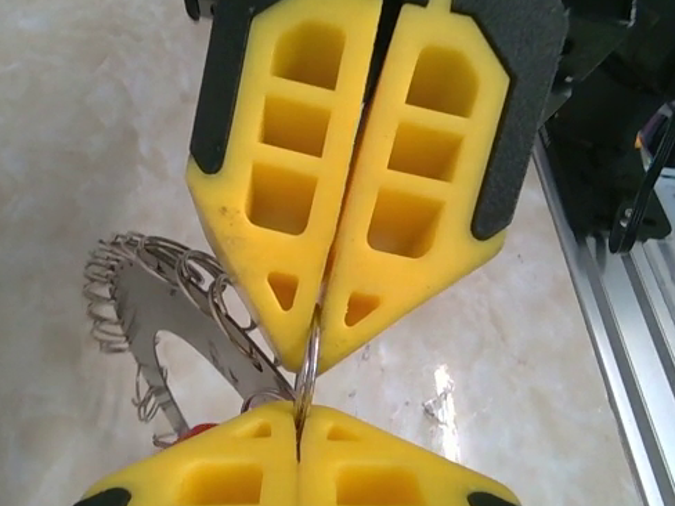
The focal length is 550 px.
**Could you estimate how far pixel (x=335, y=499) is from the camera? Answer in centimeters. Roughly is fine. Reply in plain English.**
The depth of pixel (x=335, y=499) is 6 centimeters.

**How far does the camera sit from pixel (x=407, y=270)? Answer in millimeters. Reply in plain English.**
The z-distance from the camera to pixel (x=407, y=270) is 87 millimeters.

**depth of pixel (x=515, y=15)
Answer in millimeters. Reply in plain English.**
The camera is separated from pixel (x=515, y=15) by 86 millimeters.

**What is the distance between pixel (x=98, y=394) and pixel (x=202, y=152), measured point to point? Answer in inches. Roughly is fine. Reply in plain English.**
The distance separating pixel (x=98, y=394) and pixel (x=202, y=152) is roughly 8 inches.

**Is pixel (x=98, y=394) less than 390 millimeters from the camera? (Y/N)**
Y.

